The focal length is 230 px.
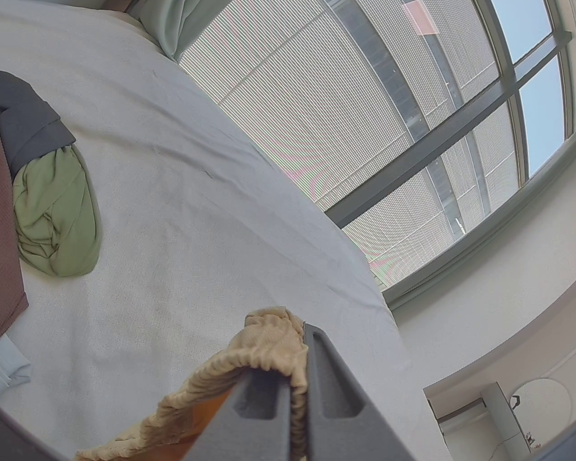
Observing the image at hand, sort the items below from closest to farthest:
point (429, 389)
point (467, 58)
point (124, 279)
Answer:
point (124, 279) → point (467, 58) → point (429, 389)

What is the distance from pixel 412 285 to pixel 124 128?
6.917ft

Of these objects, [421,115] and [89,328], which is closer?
[89,328]

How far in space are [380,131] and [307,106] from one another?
480 millimetres

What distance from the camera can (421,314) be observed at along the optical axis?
5.886 feet

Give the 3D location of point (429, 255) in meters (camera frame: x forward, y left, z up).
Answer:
(1.868, -1.246, -0.237)

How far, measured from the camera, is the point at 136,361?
7.75 inches

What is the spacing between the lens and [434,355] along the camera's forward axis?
1.555 m

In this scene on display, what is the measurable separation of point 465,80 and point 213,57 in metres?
1.540

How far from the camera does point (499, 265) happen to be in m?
1.512

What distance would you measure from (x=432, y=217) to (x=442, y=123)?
2.326 feet

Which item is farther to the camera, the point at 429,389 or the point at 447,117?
the point at 429,389

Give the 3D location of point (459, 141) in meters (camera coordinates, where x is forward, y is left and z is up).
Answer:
(1.250, -1.138, 0.567)

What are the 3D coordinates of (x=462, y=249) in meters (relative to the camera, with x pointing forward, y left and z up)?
(1.669, -1.452, -0.186)

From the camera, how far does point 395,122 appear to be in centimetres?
123.6

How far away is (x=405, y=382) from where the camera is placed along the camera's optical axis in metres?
0.751

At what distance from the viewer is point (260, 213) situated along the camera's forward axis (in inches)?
25.55

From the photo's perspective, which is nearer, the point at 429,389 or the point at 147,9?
the point at 147,9

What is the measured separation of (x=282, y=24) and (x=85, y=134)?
1018 mm

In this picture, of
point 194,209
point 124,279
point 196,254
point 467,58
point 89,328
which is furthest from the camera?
point 467,58

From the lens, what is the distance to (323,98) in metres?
1.099

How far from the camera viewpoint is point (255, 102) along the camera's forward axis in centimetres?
106.6

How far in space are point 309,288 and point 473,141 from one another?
1.577 meters
